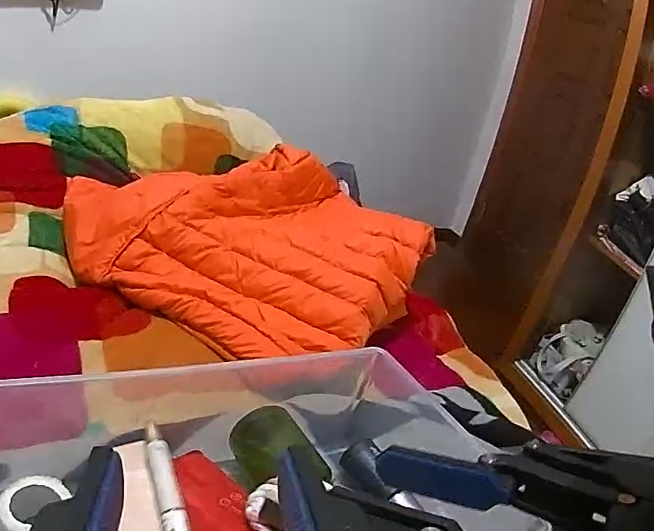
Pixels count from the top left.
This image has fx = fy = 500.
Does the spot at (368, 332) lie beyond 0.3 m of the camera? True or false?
true

